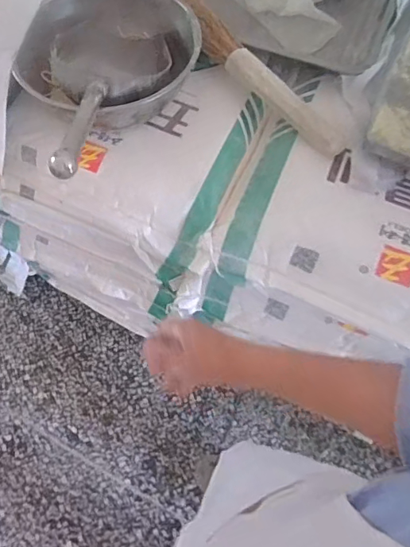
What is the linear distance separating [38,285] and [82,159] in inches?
35.45

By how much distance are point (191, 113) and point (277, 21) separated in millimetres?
263

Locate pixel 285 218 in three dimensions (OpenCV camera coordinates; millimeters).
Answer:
(107, -83, 686)

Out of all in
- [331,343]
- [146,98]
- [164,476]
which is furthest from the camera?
[164,476]

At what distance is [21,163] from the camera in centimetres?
74.0

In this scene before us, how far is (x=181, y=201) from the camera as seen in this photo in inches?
27.88

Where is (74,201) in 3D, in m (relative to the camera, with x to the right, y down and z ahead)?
(-0.221, -0.123, 0.759)

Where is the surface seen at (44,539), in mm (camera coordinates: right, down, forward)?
(-423, 666, 1289)

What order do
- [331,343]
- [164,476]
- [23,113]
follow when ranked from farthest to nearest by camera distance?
[164,476] → [331,343] → [23,113]

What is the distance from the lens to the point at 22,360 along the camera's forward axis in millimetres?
1430

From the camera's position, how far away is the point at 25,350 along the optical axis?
144.0cm

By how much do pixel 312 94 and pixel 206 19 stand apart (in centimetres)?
21.4

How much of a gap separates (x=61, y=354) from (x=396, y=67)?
1152 mm

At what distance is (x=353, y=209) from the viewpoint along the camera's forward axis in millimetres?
685

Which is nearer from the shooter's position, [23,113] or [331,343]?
[23,113]

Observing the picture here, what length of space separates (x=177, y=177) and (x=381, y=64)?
36.3cm

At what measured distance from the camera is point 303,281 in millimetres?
708

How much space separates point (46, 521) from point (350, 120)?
1.216m

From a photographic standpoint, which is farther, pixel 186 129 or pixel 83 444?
pixel 83 444

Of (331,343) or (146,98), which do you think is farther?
(331,343)

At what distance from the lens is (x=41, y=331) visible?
146.6cm

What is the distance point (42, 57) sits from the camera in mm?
693

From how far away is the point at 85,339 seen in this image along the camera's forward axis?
146.6 cm
